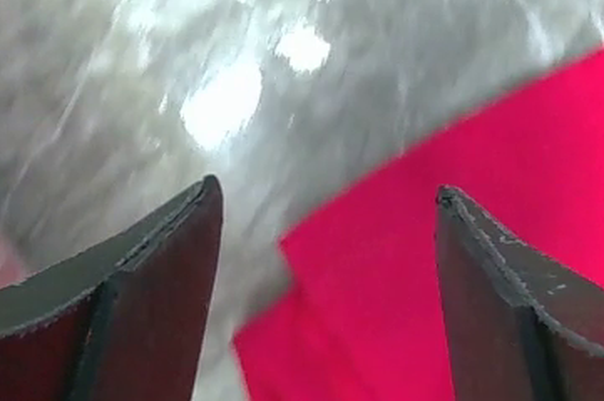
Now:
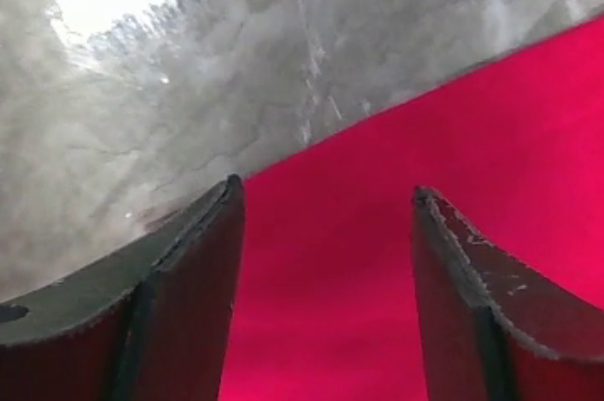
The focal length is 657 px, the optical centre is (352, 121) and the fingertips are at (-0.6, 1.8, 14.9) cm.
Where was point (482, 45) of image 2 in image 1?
[531, 62]
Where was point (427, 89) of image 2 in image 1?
[492, 102]
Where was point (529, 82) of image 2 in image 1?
[573, 88]
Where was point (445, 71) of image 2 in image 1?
[504, 86]
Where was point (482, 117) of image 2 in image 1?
[539, 120]
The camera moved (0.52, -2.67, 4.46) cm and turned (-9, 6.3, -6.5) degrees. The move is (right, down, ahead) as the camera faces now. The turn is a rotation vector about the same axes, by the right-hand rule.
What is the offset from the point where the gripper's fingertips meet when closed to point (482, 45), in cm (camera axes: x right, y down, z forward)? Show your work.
Same point in image 1: (531, 62)
Lens distortion: small
Corrected for the turn = (531, 62) rotated by (9, -6.3, 6.5) degrees = (470, -25)
Disparity in y = -25 - 45 = -70 px
Pixels from centre = -25 - 121 = -146 px
Depth = (focal length · move down - pixels from centre · move ahead) / disparity = (657 · (-2.67) - (-146) · 4.46) / (-70) = (-1754.19 - (-651.16)) / (-70) = -1103.03 / (-70) = 15.8 cm
Right of the camera = (x - centre x) · depth / focal length = (482 - 352) · 15.8 / 657 = 3.1 cm
Down from the camera = (y - centre y) · depth / focal length = (45 - 121) · 15.8 / 657 = -1.8 cm
From the fingertips = (right, down, depth) - fingertips = (3.1, -1.8, 15.8) - (-0.6, 1.8, 14.9) = (3.7, -3.6, 0.9) cm
Between the fingers? no
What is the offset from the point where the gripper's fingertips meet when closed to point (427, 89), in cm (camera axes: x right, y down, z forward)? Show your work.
Same point in image 1: (492, 102)
Lens distortion: small
Corrected for the turn = (492, 102) rotated by (9, -6.3, 6.5) degrees = (427, 11)
Disparity in y = 11 - 89 = -78 px
Pixels from centre = 11 - 121 = -110 px
Depth = (focal length · move down - pixels from centre · move ahead) / disparity = (657 · (-2.67) - (-110) · 4.46) / (-78) = (-1754.19 - (-490.6)) / (-78) = -1263.59 / (-78) = 16.2 cm
Right of the camera = (x - centre x) · depth / focal length = (427 - 352) · 16.2 / 657 = 1.8 cm
Down from the camera = (y - centre y) · depth / focal length = (89 - 121) · 16.2 / 657 = -0.8 cm
From the fingertips = (right, down, depth) - fingertips = (1.8, -0.8, 16.2) - (-0.6, 1.8, 14.9) = (2.4, -2.6, 1.3) cm
Between the fingers? no
